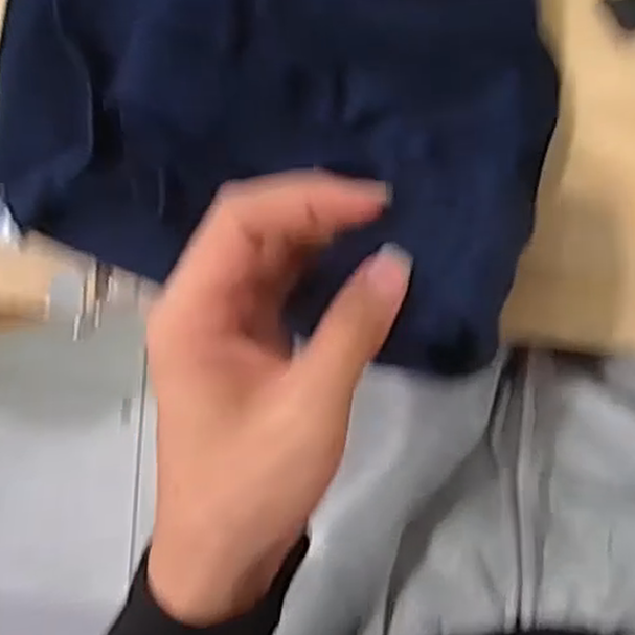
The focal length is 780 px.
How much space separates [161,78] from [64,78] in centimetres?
7.4

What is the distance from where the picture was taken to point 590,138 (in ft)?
1.390

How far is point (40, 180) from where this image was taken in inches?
17.98

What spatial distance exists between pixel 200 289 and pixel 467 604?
231 millimetres

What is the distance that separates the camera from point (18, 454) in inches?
64.46

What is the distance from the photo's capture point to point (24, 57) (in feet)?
1.502

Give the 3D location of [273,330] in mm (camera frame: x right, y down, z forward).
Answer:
(-16, 3, 325)

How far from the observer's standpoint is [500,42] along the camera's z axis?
0.361 metres

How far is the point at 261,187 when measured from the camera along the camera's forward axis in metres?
0.268

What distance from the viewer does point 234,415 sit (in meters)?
0.277

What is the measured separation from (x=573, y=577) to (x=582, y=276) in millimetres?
162

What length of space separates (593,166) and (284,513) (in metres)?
0.269

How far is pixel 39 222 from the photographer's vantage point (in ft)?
1.523

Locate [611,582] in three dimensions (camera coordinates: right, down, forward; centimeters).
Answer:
(15.2, 13.3, 40.3)

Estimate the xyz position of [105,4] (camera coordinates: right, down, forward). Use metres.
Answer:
(-0.113, -0.171, 0.422)

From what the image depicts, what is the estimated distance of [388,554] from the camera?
0.423 metres

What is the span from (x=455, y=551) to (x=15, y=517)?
4.709 ft
